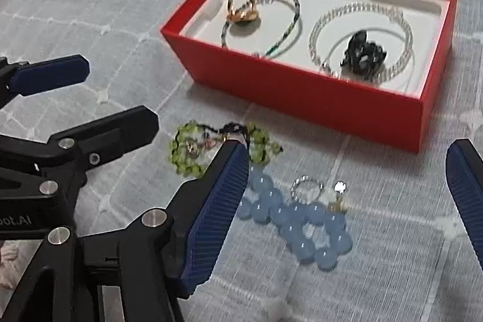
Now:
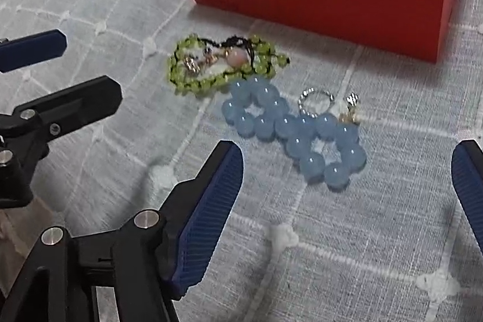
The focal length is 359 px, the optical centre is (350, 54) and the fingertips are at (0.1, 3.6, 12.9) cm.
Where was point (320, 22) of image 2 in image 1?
[311, 112]
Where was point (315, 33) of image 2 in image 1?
[306, 121]
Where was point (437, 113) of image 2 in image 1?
[417, 202]
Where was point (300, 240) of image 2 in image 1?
[293, 312]
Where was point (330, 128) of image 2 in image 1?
[320, 215]
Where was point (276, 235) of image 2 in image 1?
[272, 306]
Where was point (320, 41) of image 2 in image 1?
[310, 129]
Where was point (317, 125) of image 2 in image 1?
[308, 212]
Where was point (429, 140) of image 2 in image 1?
[410, 227]
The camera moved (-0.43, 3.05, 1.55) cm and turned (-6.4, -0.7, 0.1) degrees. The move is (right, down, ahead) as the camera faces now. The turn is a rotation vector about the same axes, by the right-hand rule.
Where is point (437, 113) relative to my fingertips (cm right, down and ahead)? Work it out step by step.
In image 1: (417, 202)
Lens distortion: too large to triangulate
Depth ≈ 17.3 cm
Right of the camera = (x − centre x) × depth ÷ focal length = (437 − 350) × 17.3 ÷ 359 = 4.2 cm
Down from the camera = (y − centre y) × depth ÷ focal length = (113 − 54) × 17.3 ÷ 359 = 2.8 cm
From the fingertips = (right, down, depth) − fingertips = (4.2, 2.8, 17.3) − (0.1, 3.6, 12.9) = (4.1, -0.8, 4.4) cm
Would closing now pinch that exact spot? no
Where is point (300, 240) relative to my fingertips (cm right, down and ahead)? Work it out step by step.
In image 1: (293, 312)
Lens distortion: too large to triangulate
Depth ≈ 14.4 cm
Right of the camera ≈ -2.2 cm
Down from the camera ≈ 8.3 cm
From the fingertips = (right, down, depth) − fingertips = (-2.2, 8.3, 14.4) − (0.1, 3.6, 12.9) = (-2.3, 4.7, 1.5) cm
Would closing now pinch that exact spot? no
